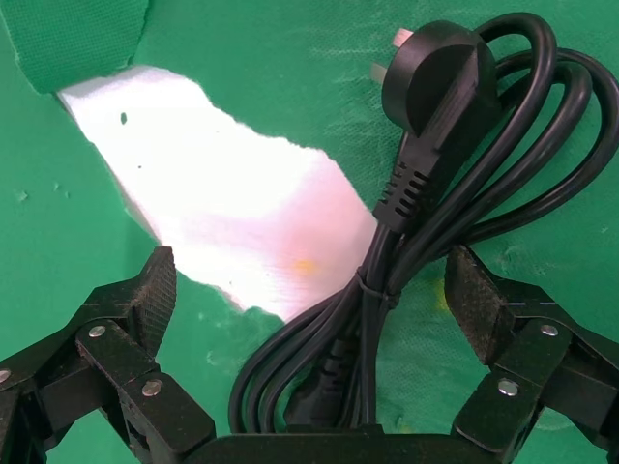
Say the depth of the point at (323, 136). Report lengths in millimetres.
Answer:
170 millimetres, roughly.
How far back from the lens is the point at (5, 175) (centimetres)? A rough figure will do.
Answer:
Approximately 21 centimetres.
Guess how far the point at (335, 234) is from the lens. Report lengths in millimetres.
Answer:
The depth is 177 millimetres.
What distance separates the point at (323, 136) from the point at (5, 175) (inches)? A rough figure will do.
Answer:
Roughly 7 inches.
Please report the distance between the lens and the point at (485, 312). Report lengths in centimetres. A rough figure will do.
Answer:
Roughly 13 centimetres.
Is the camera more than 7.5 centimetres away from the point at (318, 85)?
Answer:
Yep.
